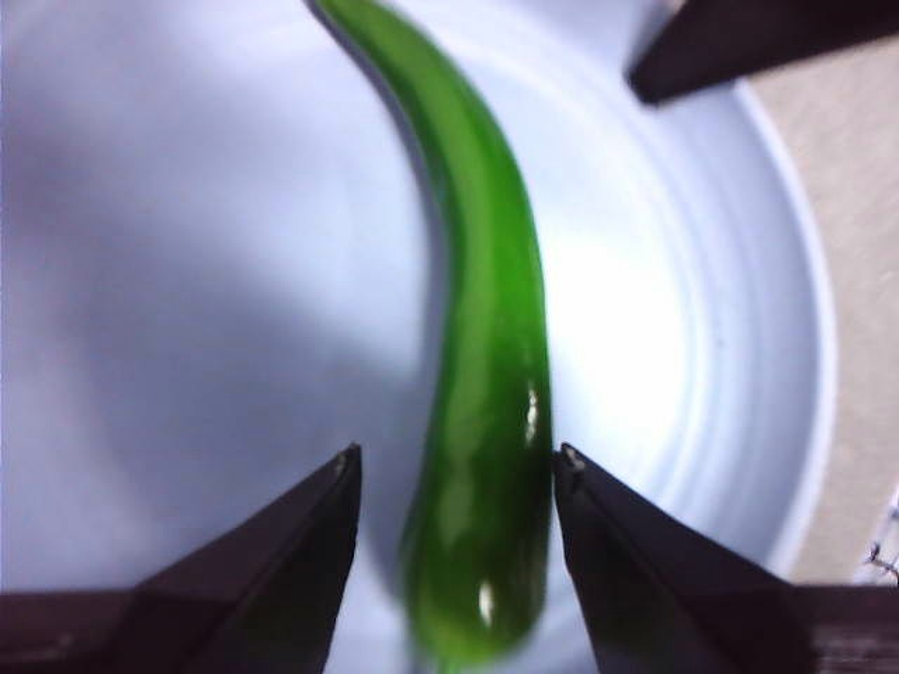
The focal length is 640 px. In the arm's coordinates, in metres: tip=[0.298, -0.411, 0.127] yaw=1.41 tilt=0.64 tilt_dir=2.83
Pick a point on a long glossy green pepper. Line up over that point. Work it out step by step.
Long glossy green pepper: pixel (486, 392)
Where the gripper would land: (449, 475)
Gap right in the picture: about 0.010 m
Gap up in the picture: about 0.021 m
Picture right, in the arm's axes = (cos(yaw), sin(yaw)) = (cos(1.41), sin(1.41)) = (0.160, 0.987)
Picture up, in the arm's axes = (-sin(yaw), cos(yaw)) = (-0.987, 0.160)
Move = gap right * picture right + gap up * picture up = 0.010 * (0.160, 0.987) + 0.021 * (-0.987, 0.160) = (-0.019, 0.013) m
New position = tip + move = (0.298, -0.411) + (-0.019, 0.013) = (0.279, -0.398) m
Length of the move = sqrt((-0.019)^2 + 0.013^2) = 0.023 m
Lined up before moving (within 0.02 m)? 0.023 >= 0.02, so no
